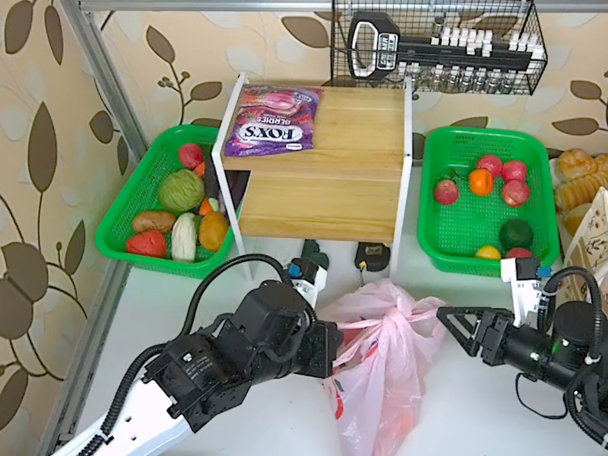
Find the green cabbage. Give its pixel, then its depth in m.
(181, 190), 1.058 m
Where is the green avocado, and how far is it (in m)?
(512, 234), 1.028 m
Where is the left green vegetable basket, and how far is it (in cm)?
(171, 217), 106.7 cm
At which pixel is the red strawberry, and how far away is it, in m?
(143, 242), 0.997 m
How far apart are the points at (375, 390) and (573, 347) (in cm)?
27.0
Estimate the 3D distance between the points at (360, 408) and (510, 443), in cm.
30.3
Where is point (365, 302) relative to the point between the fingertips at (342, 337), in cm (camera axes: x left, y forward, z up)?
-3.2, 4.2, 4.4
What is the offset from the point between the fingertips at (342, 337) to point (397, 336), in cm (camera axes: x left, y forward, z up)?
-7.5, -4.2, 1.2
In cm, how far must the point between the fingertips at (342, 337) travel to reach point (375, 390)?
8.7
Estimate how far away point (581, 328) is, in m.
0.563
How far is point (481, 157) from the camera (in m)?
1.176
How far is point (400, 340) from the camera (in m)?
0.699
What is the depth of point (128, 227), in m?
1.047
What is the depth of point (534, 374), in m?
0.632
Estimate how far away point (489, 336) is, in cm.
64.4
